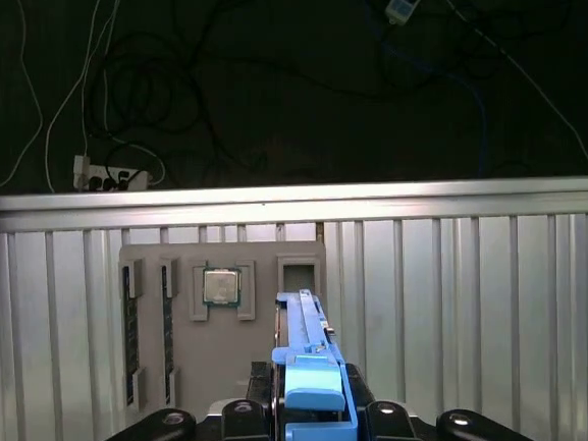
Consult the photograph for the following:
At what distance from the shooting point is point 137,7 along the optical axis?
4.059 feet

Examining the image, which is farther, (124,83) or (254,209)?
(124,83)

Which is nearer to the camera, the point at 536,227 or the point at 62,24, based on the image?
the point at 536,227

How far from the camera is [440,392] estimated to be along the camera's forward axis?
0.420 metres

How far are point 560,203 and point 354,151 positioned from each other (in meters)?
0.863

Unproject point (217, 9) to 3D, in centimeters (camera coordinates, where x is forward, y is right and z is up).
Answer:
(123.5, -23.5, 65.0)

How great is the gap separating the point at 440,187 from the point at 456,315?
13.3 cm

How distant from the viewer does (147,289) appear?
40.0cm

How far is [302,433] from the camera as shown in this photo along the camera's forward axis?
0.360 ft

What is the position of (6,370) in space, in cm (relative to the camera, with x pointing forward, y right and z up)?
(40.7, -30.1, -15.7)

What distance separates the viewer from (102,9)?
1.239 meters

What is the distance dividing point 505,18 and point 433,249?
1191 millimetres

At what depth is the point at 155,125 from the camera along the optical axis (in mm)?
1239

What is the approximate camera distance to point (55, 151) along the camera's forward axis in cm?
123.7

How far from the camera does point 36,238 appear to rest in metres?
0.405

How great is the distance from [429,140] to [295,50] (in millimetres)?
501
